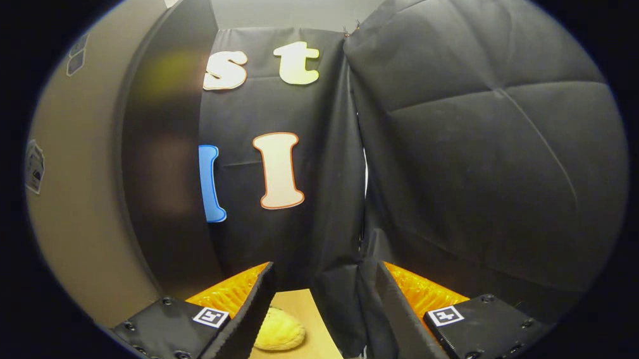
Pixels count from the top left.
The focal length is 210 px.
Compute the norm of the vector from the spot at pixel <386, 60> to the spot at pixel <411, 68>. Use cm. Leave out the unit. 12.9
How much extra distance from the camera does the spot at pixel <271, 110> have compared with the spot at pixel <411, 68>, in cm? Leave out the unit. 30.4
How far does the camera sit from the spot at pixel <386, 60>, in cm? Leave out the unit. 49.5
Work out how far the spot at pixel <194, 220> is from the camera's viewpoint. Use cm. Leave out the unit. 41.6
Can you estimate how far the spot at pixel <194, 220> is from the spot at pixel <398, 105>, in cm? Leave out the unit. 62.4
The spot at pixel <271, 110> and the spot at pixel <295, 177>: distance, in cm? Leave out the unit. 30.6
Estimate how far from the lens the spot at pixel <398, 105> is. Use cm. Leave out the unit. 49.0
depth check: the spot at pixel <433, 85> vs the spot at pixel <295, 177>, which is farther spot at pixel <295, 177>
